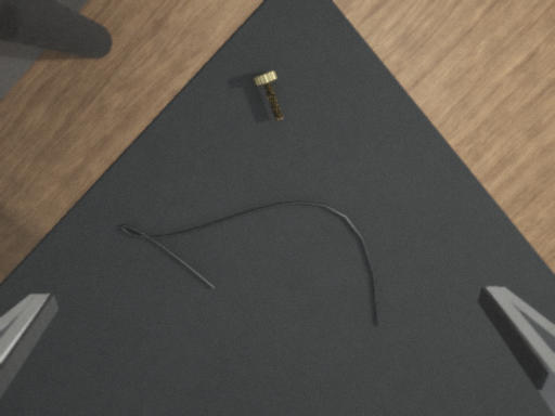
the bolt distance from fingertips: 0.289 m
forward gap from the gripper tips along the gripper's axis to the spot at (254, 131): 0.293 m
the spot at (119, 256) distance to camera: 0.392 m
forward gap from the gripper tips along the gripper's axis to the spot at (453, 206): 0.304 m
side shift to align with the spot at (254, 131): 0.013 m left
the spot at (119, 256) horizontal side vs hand: left
